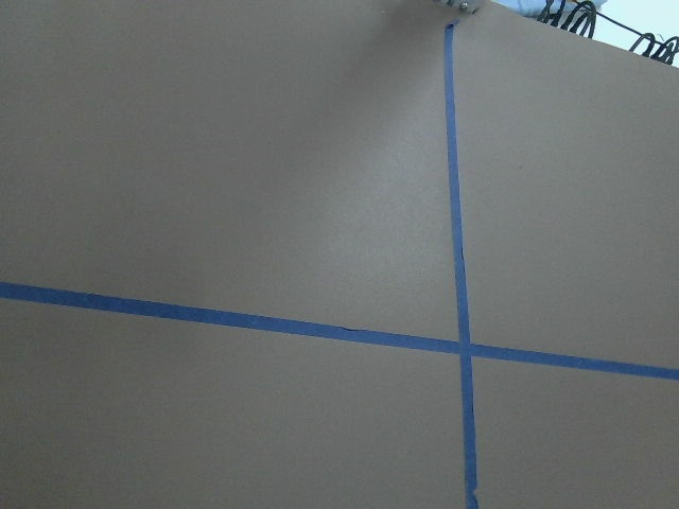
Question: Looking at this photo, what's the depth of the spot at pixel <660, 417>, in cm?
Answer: Around 42.0 cm.

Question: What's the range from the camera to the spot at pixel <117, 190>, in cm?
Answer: Around 35.4 cm.

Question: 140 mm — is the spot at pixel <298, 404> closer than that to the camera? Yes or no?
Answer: No.

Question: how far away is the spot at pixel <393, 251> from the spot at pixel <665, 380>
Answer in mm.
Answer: Around 274 mm.

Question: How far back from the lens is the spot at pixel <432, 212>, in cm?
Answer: Around 42.8 cm.

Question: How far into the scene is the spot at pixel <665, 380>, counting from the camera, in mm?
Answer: Around 437 mm.

